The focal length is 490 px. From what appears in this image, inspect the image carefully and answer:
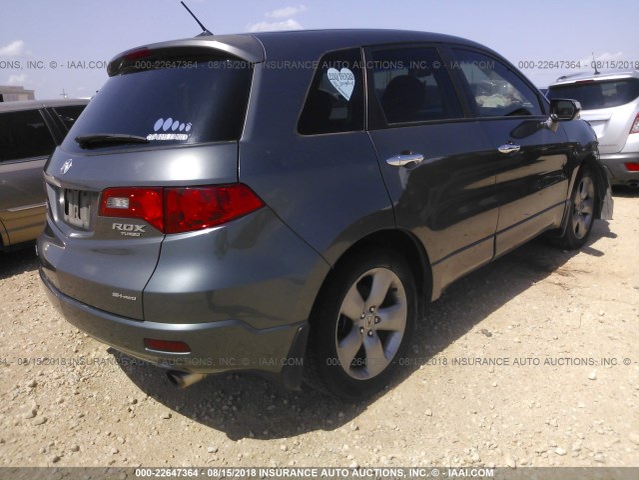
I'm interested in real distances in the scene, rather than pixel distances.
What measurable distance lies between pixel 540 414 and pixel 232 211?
5.93ft

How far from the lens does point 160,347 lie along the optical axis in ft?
6.34

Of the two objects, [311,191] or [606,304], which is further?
[606,304]

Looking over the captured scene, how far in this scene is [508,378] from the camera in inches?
106

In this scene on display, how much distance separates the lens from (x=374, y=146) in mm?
2332

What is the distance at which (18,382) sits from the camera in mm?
2764

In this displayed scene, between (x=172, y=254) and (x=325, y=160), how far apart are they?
76 centimetres

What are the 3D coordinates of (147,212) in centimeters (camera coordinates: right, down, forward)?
(-66, -11, 188)

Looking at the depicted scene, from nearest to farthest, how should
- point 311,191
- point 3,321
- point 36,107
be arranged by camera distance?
point 311,191, point 3,321, point 36,107

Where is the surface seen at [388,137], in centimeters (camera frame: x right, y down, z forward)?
(34, -51, 242)

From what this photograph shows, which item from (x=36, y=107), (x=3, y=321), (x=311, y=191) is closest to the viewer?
(x=311, y=191)

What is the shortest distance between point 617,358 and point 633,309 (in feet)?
2.55

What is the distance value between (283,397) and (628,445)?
164 centimetres

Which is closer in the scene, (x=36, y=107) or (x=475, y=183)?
(x=475, y=183)

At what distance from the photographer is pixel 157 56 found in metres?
2.28

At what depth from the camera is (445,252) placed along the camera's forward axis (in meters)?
2.80

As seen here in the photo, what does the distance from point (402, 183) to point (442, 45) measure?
1.17m

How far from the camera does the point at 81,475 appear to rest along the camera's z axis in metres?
2.12

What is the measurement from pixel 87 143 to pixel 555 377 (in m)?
2.69

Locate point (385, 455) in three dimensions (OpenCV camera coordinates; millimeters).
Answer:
(298, 967, 2193)

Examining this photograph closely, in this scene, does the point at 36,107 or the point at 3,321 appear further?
the point at 36,107

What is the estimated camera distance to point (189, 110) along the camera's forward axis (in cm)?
199

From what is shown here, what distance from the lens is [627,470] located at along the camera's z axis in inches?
80.6
